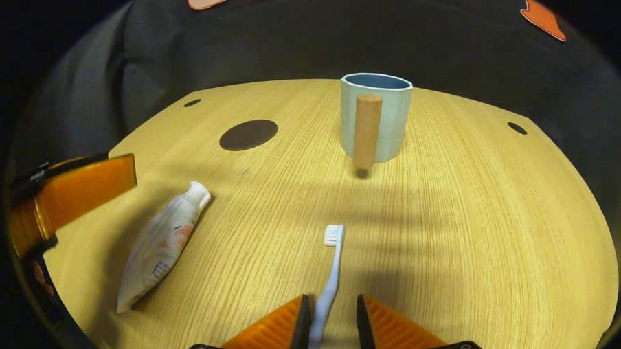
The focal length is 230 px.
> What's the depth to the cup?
170 millimeters
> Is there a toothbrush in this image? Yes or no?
Yes
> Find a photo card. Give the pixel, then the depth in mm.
No photo card in view, so I can't say.
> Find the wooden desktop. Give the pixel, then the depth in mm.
(472,227), 159 millimeters
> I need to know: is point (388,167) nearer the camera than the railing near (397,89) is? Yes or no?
No railing in view, so I can't say.
